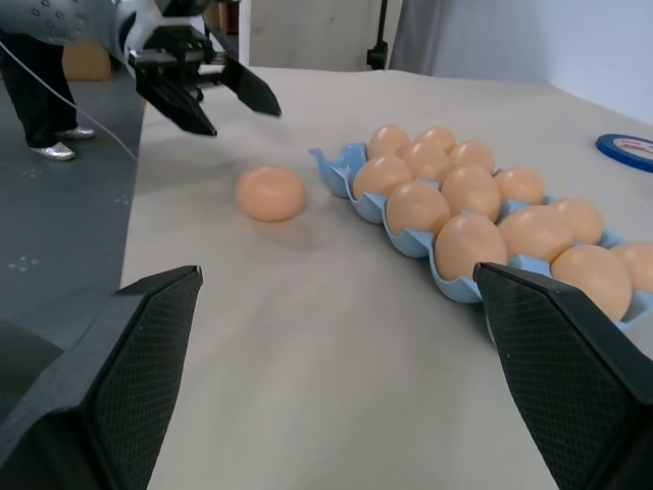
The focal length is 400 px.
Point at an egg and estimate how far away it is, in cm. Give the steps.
Location: (271, 192)
Edges: (236, 193), (306, 193)
Size in pixels = 306 - 236 = 70 px
Physical size ~ 5.1 cm
Depth = focal length * physical size / size in pixels = 400 * 5.1 / 70 = 29.1 cm
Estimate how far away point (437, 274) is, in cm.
23.8
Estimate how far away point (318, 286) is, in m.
0.251
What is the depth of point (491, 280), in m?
0.098
